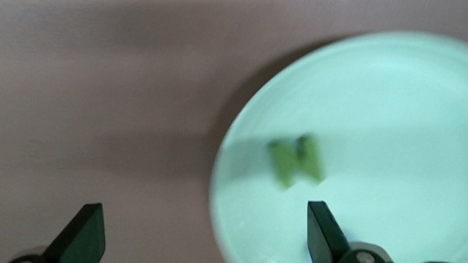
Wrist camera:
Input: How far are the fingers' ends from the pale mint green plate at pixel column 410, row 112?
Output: Estimated at 0.140 meters.
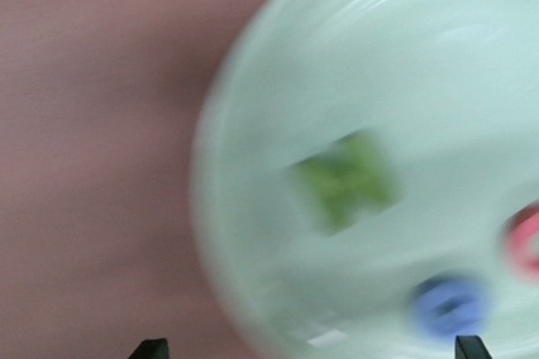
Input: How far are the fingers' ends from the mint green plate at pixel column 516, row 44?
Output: Estimated at 0.126 meters.
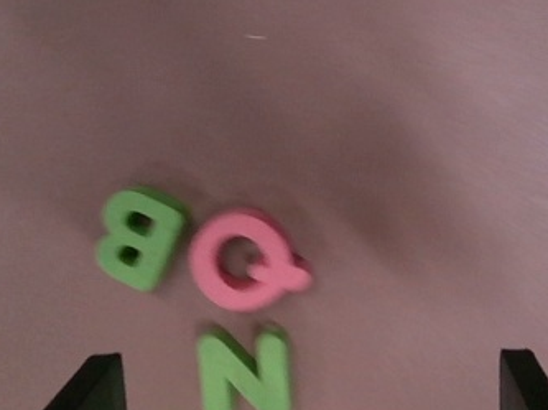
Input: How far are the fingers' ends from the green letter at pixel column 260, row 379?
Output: Estimated at 0.059 meters.
